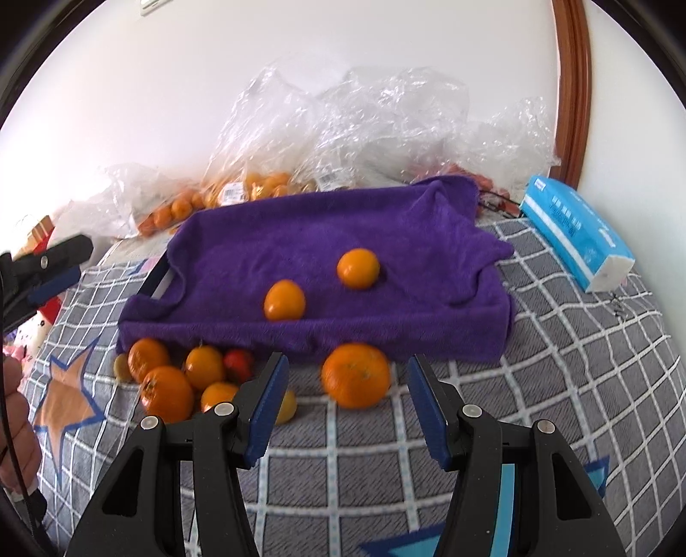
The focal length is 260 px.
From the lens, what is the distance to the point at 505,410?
0.453ft

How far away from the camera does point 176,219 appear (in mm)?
384

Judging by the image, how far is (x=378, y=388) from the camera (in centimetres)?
14.5

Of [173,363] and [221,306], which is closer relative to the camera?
[173,363]

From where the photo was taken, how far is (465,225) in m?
0.227

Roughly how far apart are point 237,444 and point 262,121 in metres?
0.419

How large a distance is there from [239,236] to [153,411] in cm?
23.7

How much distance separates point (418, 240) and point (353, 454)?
0.710 ft

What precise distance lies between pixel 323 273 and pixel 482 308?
0.143m

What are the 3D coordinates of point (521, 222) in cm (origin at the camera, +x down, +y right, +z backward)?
(-8.7, 21.8, -27.2)

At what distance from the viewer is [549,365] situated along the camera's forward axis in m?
0.145

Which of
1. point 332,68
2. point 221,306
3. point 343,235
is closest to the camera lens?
point 221,306

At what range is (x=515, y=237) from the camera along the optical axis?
25.9cm

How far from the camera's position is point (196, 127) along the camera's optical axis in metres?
0.368

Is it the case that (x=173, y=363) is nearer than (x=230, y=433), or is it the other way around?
(x=230, y=433)

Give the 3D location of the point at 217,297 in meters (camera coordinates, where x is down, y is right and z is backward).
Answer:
(0.006, -0.126, -0.233)

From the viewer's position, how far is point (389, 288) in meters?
0.221

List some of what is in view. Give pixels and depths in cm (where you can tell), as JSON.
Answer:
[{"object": "red fruit", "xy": [238, 362], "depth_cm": 16.5}, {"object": "grey checked cloth", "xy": [579, 386]}, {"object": "purple towel", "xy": [326, 257], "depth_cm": 25.9}, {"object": "big orange", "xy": [356, 380], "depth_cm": 14.4}, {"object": "blue tissue pack", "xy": [575, 234]}]
